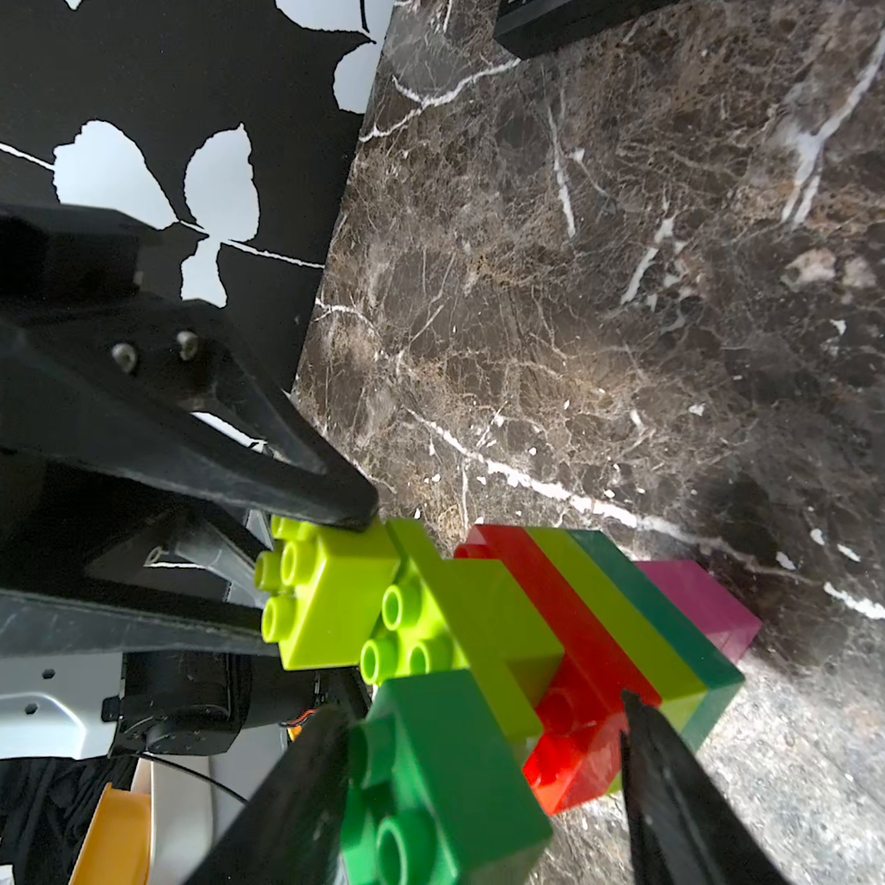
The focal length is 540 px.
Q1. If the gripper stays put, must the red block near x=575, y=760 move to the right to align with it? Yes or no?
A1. No.

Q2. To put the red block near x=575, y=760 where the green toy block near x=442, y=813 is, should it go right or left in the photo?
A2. Left.

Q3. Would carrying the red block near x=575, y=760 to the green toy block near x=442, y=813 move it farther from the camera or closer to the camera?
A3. Closer.

